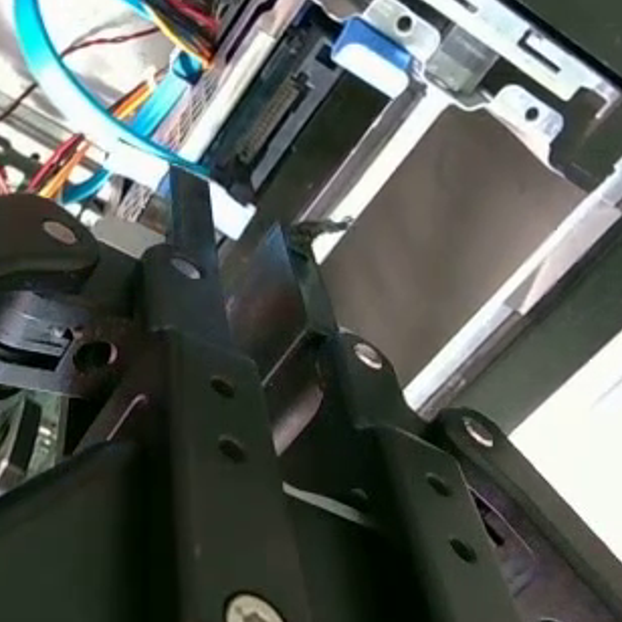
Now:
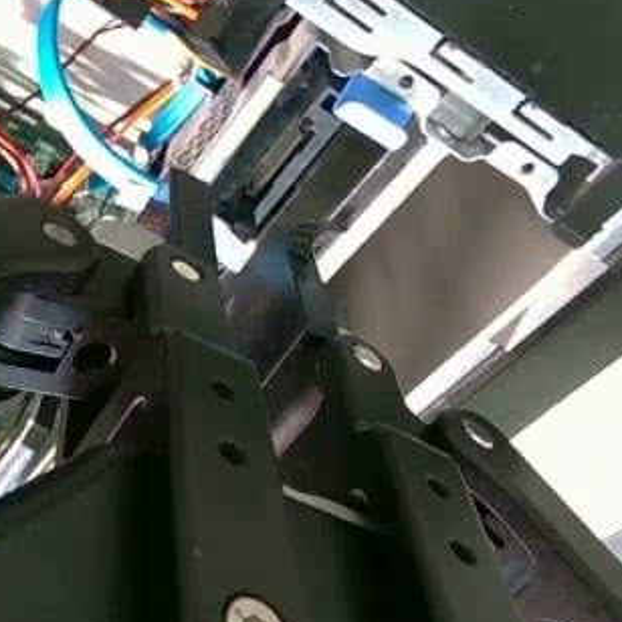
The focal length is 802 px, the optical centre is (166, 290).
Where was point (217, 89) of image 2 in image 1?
[195, 81]
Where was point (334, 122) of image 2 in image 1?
[330, 73]
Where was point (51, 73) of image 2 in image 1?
[36, 38]
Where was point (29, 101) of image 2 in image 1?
out of view
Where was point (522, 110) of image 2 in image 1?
[527, 40]
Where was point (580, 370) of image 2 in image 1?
[601, 328]
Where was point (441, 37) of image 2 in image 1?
out of view
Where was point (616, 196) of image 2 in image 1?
out of view
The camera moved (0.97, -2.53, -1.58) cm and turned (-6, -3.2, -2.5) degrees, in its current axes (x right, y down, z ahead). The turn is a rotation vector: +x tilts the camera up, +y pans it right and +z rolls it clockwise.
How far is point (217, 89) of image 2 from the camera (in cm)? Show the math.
Match in image 1: (195, 81)
Lens distortion: small
Corrected for the turn = (195, 81) rotated by (6, 3.2, 2.5) degrees = (253, -10)
Shift in y = -10 - 89 = -99 px
Pixels from centre = -10 - 290 = -300 px
Depth = (focal length × move down - pixels from centre × move ahead) / shift = (802 × (-2.53) - (-300) × (-1.58)) / (-99) = (-2029.06 - 474) / (-99) = -2503.06 / (-99) = 25.3 cm
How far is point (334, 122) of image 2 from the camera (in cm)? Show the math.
Match in image 1: (330, 73)
Lens distortion: small
Corrected for the turn = (330, 73) rotated by (6, 3.2, 2.5) degrees = (396, -15)
Shift in y = -15 - 122 = -137 px
Pixels from centre = -15 - 290 = -305 px
Depth = (focal length × move down - pixels from centre × move ahead) / shift = (802 × (-2.53) - (-305) × (-1.58)) / (-137) = (-2029.06 - 481.9) / (-137) = -2510.96 / (-137) = 18.3 cm
